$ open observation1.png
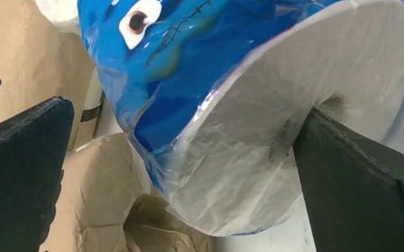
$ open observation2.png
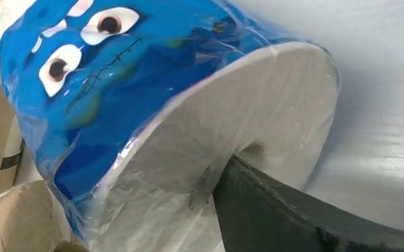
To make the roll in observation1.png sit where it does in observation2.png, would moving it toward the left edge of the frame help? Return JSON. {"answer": "yes"}
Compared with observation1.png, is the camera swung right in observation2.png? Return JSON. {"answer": "yes"}
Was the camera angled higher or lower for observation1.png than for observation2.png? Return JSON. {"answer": "lower"}
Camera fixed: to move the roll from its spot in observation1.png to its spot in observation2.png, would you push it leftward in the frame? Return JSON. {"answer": "yes"}
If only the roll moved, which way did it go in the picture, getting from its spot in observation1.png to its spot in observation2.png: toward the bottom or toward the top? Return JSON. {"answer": "toward the bottom"}
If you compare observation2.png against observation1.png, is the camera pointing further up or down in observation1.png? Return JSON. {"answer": "down"}
